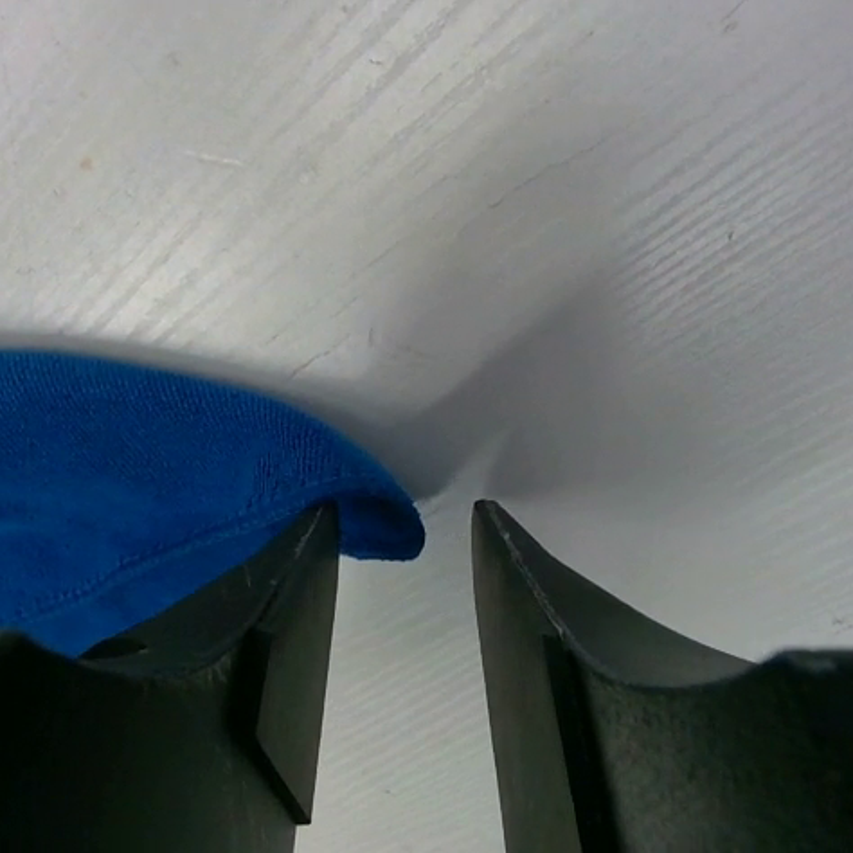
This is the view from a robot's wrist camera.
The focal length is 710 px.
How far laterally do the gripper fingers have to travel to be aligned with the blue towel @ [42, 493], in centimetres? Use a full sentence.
The side offset from the fingertips to the blue towel @ [42, 493] works out to 8.4 cm left.

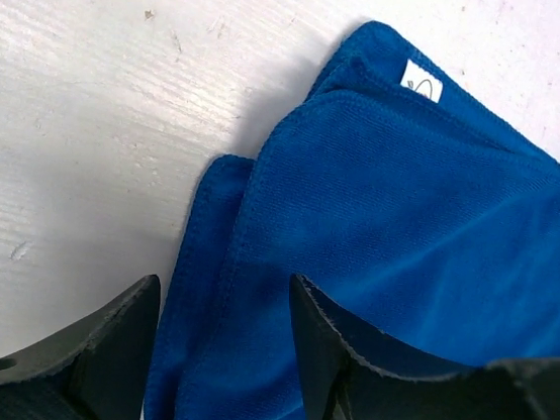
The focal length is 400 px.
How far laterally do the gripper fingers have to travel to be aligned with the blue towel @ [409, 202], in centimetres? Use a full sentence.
The side offset from the fingertips to the blue towel @ [409, 202] works out to 8.3 cm right.

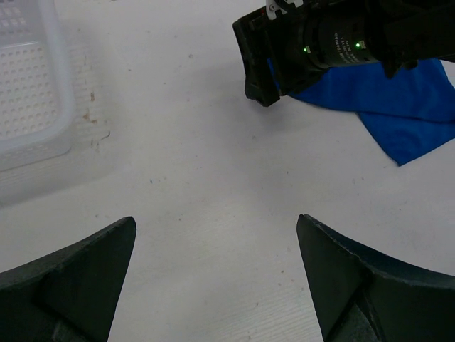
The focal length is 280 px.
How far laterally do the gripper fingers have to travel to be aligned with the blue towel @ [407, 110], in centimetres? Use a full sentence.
The side offset from the fingertips to the blue towel @ [407, 110] works out to 30.0 cm right.

